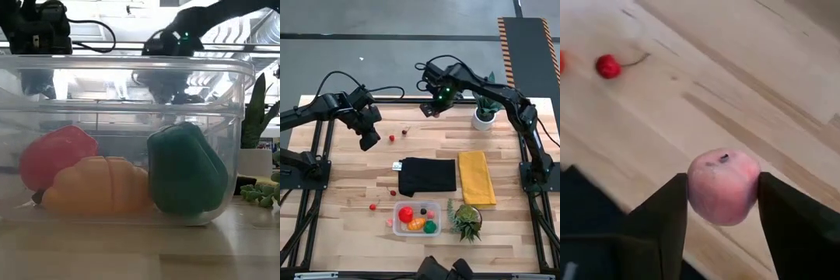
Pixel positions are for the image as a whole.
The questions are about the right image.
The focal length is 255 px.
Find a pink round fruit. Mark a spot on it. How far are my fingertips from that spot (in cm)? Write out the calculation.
Where the fingertips would meet: at (726, 183), depth ~ 10.9 cm
Pink round fruit: at (722, 175), depth ~ 10.2 cm
Ahead = object depth - fingertip depth = 10.2 - 10.9 = -0.7 cm
Right of the fingertips ~ -0.2 cm
Down from the fingertips ~ -0.4 cm
Distance = sqrt(ahead**2 + right**2 + down**2) = sqrt((-0.7)**2 + (-0.2)**2 + (-0.4)**2) = 0.8 cm
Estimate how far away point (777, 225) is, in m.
0.083
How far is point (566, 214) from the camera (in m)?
0.289
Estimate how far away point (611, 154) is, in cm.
27.2
